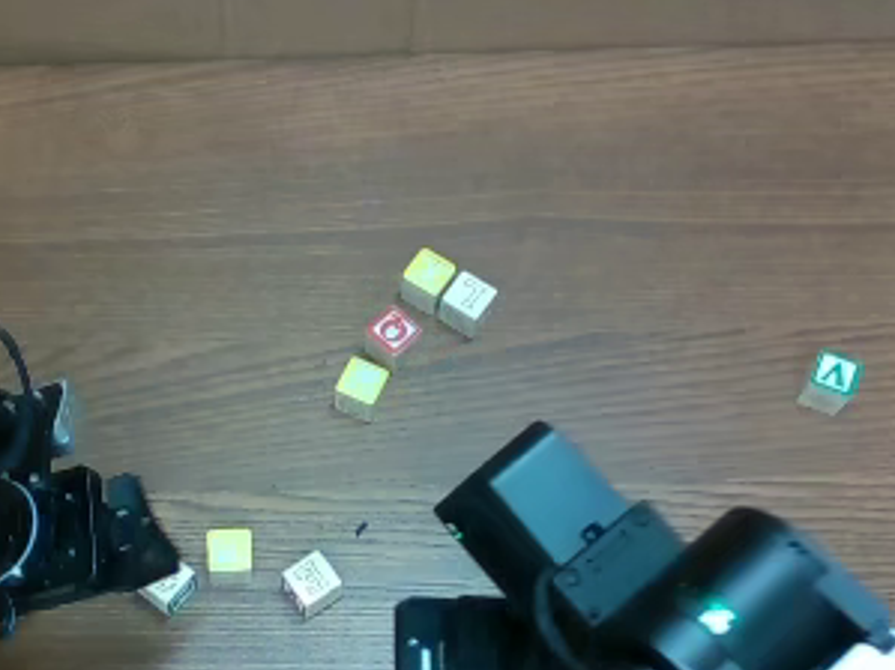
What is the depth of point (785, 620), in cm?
45.7
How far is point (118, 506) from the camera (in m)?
0.745
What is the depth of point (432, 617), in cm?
65.2
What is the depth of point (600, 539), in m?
0.519
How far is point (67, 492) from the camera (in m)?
0.737
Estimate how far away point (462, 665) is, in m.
0.628
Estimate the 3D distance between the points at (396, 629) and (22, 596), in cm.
21.2
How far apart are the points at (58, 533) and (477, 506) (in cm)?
27.4
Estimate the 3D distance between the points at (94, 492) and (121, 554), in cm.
3.7
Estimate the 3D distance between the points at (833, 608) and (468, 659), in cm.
20.0
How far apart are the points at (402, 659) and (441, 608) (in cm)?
3.2
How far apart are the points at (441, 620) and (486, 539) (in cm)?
11.5
